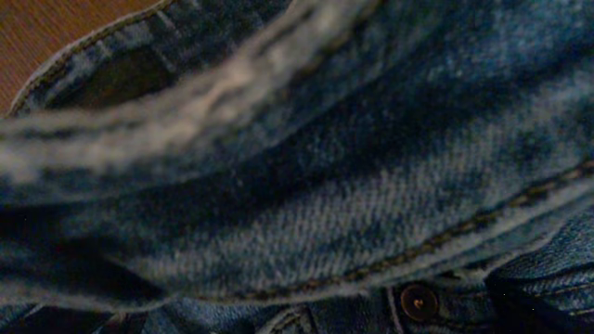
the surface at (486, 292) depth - 0.07 meters
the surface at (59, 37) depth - 0.12 meters
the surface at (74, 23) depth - 0.12 meters
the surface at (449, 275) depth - 0.10 meters
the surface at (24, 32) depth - 0.12 meters
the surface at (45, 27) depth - 0.12 meters
